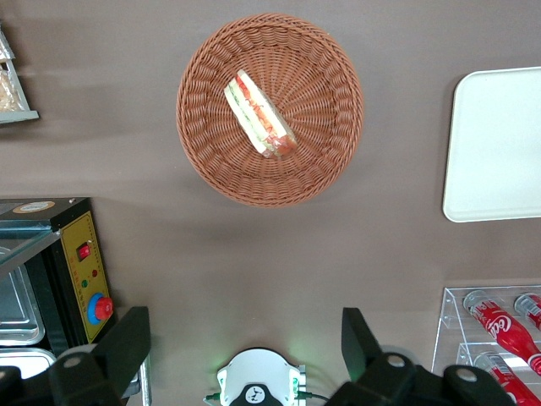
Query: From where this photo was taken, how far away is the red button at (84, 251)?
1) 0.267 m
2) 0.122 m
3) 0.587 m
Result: 3
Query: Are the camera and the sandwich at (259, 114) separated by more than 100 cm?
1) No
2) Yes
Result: 1
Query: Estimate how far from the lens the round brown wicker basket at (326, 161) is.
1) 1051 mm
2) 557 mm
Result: 2
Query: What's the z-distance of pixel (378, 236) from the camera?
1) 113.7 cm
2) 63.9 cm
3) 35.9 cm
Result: 2
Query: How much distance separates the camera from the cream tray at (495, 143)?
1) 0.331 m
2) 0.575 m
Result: 2
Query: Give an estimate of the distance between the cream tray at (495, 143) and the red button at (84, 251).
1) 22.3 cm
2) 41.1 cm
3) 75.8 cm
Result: 3
